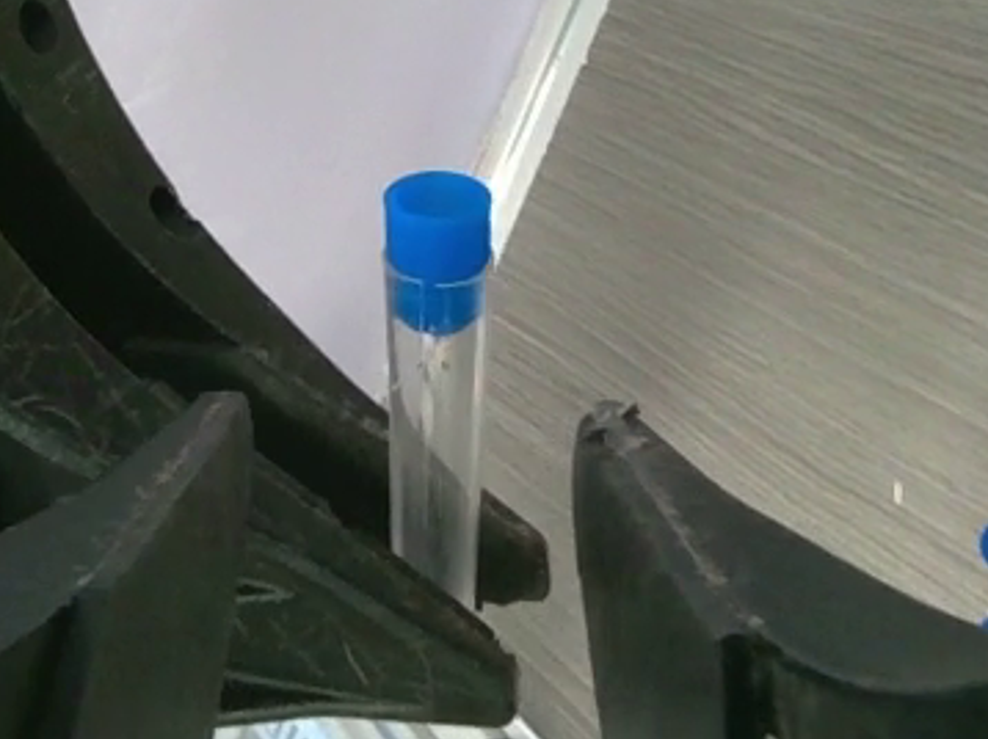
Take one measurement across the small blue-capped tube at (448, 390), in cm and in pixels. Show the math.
Physical size ~ 1.1 cm
Endpoints: (390, 390), (481, 390)
Apparent size = 481 - 390 = 91 px
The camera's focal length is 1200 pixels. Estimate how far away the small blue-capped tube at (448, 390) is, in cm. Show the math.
Depth = focal length * physical size / apparent size = 1200 * 1.1 / 91 = 14.5 cm
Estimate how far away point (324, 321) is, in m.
0.636
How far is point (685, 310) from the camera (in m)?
0.474
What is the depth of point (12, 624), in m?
0.077
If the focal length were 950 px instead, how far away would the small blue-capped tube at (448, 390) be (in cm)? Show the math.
Depth = focal length * physical size / apparent size = 950 * 1.1 / 91 = 11.5 cm
